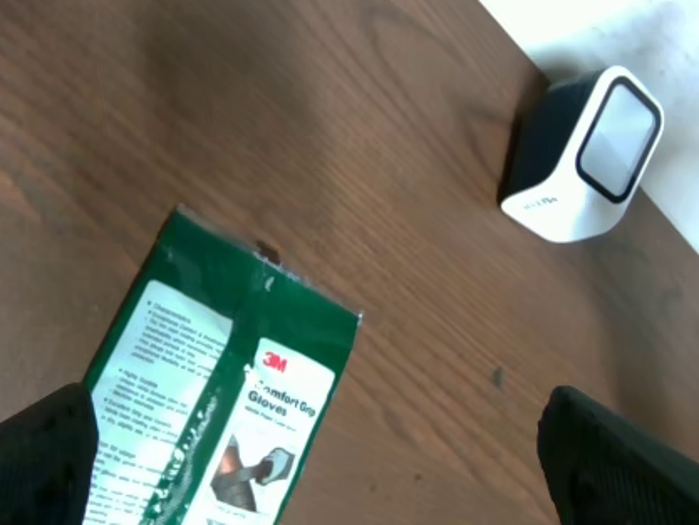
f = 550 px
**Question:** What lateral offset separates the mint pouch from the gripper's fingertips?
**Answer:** 5.0 cm to the left to line up with the mint pouch.

